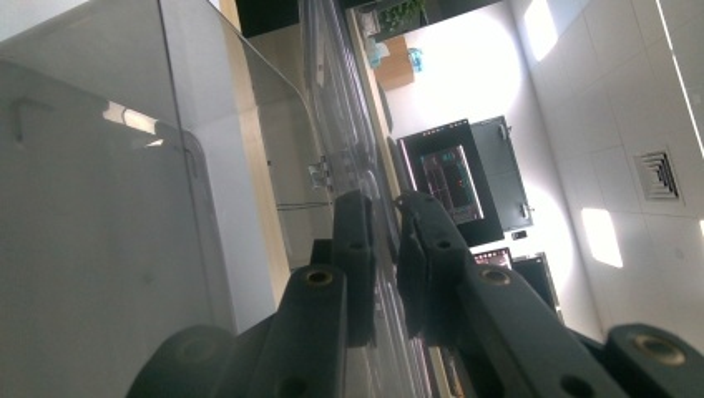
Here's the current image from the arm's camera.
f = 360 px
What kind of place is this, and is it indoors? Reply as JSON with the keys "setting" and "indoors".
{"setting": "office or lab room", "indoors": true}
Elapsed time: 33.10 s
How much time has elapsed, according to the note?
33.10 s
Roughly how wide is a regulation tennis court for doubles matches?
A doubles tennis court is about 11 metres (36 feet) wide.
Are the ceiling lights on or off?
They're on
Camera-to-spot at pixel (601, 63) range? Answer in feet.
9.1
the depth at the spot near (100, 206)? Answer in feet.
0.6
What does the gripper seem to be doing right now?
Gripping or reaching for a clear plastic edge
